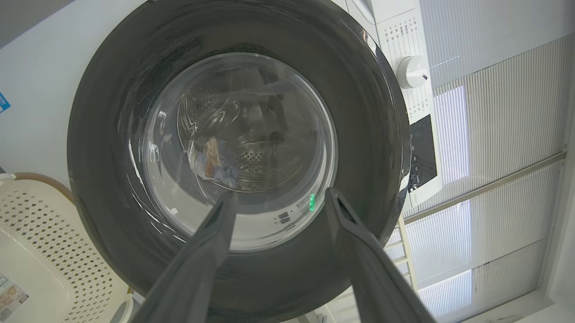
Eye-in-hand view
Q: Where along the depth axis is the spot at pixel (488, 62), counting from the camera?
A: 101.0 centimeters
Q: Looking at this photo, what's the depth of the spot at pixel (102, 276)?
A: 43.1 centimeters
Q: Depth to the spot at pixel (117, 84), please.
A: 31.3 centimeters
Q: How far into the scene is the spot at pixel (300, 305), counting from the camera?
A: 28.2 centimeters
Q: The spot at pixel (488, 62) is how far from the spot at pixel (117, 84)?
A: 145.3 centimeters
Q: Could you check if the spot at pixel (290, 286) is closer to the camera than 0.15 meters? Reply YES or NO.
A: NO
